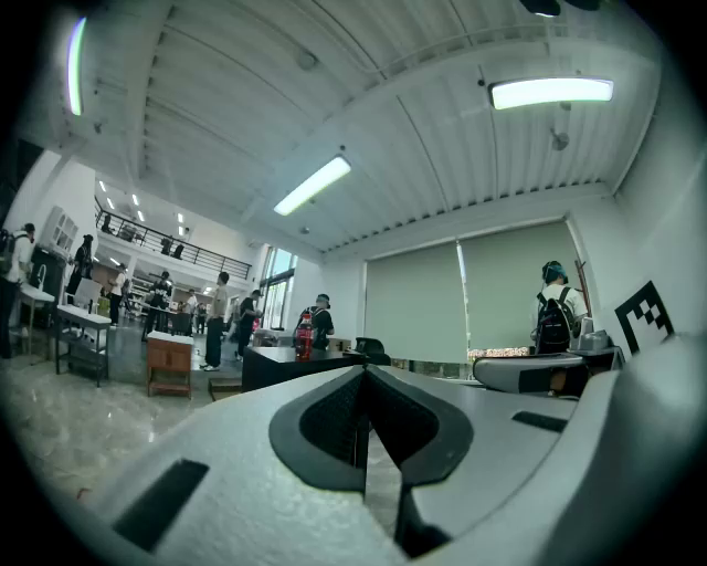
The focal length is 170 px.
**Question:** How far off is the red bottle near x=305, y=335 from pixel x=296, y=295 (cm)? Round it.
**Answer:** 364

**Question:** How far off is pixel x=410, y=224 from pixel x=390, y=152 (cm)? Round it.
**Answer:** 138

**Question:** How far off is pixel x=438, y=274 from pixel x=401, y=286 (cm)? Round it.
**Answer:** 62

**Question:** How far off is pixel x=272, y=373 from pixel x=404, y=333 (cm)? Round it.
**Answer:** 237

